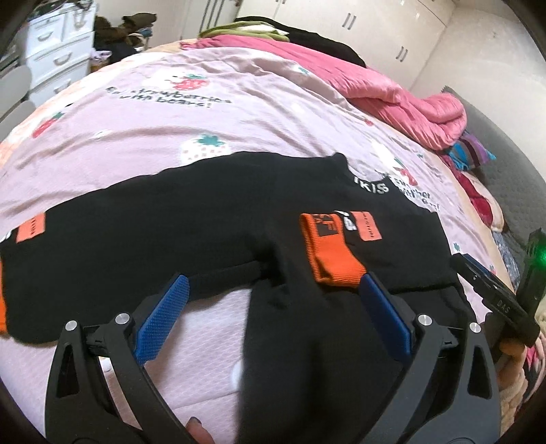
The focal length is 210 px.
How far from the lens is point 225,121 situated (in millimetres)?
302

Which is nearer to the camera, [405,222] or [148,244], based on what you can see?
[148,244]

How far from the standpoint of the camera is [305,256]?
193 millimetres

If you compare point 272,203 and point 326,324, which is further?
point 272,203

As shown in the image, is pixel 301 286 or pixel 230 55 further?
pixel 230 55

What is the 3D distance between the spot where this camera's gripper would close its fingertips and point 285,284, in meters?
0.036

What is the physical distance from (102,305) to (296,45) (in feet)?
3.353

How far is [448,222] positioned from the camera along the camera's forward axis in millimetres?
409

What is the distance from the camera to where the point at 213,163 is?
0.723 ft

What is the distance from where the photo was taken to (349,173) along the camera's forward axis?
1.075ft

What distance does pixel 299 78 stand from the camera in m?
0.525

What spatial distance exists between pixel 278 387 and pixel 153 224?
0.157 meters

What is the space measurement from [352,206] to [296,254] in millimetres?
136

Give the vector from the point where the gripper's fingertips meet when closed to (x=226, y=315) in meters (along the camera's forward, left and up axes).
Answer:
(0.010, 0.034, -0.038)

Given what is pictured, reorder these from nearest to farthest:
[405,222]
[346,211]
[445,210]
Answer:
[346,211], [405,222], [445,210]

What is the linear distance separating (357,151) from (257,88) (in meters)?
0.266

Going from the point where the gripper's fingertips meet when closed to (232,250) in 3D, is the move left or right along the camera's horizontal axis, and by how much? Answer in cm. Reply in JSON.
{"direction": "left", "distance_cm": 3.1}

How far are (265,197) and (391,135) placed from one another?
701 mm

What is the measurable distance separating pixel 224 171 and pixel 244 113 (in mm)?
176

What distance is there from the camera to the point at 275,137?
0.318 meters

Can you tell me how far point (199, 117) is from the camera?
287 mm

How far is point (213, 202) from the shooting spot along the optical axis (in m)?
0.187

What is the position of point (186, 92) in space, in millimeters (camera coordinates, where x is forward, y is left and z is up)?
(332, 169, 244)

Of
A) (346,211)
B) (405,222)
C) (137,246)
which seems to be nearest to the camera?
(137,246)

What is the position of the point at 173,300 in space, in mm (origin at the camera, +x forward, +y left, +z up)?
(90, 49, -41)

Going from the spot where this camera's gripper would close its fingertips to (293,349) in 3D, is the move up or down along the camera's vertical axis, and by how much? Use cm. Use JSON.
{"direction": "down", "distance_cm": 6.0}

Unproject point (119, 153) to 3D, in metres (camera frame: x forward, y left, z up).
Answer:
(0.192, 0.182, 0.075)
